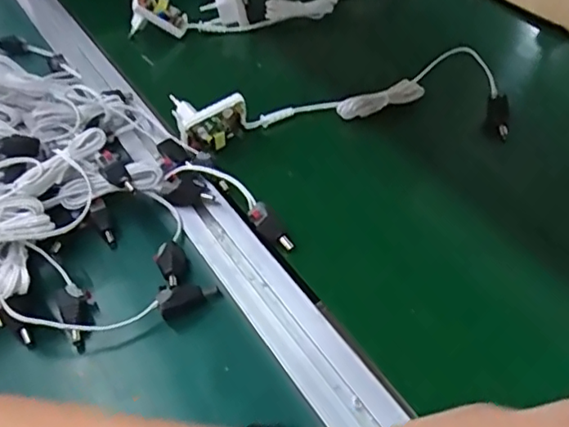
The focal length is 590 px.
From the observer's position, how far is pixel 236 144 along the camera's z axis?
20.04 inches

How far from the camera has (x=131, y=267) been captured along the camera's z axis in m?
0.42

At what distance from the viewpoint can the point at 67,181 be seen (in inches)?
17.30

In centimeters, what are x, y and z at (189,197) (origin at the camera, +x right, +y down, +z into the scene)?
(-7.3, -1.2, 45.5)

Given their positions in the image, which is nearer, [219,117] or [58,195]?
[58,195]

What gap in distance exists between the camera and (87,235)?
17.02 inches

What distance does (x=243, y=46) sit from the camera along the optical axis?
660mm

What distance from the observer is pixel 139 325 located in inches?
15.01

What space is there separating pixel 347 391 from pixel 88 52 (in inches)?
18.27

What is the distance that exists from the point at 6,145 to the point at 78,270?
11.1cm

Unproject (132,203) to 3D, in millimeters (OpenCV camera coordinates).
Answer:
(-118, -8, 458)

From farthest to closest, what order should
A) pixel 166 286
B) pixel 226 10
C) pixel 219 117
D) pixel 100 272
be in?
pixel 226 10, pixel 219 117, pixel 100 272, pixel 166 286

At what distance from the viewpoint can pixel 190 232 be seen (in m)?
0.43

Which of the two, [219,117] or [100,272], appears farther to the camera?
[219,117]

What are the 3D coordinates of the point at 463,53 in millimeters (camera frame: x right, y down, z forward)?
(157, -140, 516)

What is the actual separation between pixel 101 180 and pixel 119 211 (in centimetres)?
2.7

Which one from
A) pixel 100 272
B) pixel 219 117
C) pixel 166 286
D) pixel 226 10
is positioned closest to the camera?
pixel 166 286

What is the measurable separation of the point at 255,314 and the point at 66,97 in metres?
0.27

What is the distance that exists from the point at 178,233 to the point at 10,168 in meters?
0.13

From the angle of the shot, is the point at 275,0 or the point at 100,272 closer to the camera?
the point at 100,272

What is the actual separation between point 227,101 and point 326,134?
3.51 inches

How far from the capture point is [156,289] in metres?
0.38

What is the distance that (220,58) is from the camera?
0.67 metres
